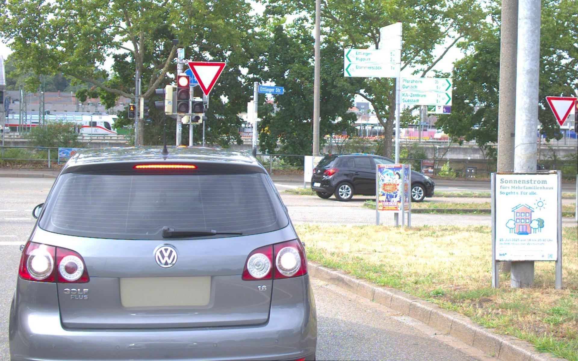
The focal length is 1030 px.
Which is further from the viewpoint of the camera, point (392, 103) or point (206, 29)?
point (392, 103)

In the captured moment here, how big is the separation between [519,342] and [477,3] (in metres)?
40.8

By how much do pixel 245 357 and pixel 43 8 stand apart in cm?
3922

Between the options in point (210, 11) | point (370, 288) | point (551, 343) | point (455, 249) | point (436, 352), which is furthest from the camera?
point (210, 11)

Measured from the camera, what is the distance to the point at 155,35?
48.7m

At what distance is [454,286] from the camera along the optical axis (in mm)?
10615

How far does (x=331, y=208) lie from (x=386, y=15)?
19.4 m

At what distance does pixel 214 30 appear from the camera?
156 ft

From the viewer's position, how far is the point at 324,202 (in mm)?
30974

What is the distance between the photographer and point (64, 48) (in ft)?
140

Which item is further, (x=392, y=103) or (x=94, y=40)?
(x=392, y=103)

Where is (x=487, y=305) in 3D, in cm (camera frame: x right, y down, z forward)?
(182, 116, 937)

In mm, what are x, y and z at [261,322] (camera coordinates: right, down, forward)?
(-137, 765, 5459)

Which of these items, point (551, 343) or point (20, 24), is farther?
point (20, 24)

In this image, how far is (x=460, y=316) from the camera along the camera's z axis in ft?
29.3

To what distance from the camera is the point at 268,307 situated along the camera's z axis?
17.9 ft

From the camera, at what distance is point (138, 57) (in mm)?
46280

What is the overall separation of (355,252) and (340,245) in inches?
36.9

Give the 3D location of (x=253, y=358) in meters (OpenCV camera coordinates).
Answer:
(-0.18, 0.94, 5.39)

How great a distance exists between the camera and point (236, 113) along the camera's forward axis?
1880 inches

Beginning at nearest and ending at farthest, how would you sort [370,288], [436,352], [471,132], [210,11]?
[436,352] < [370,288] < [210,11] < [471,132]

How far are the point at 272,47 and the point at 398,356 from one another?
122 ft

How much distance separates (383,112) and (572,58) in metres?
10.2
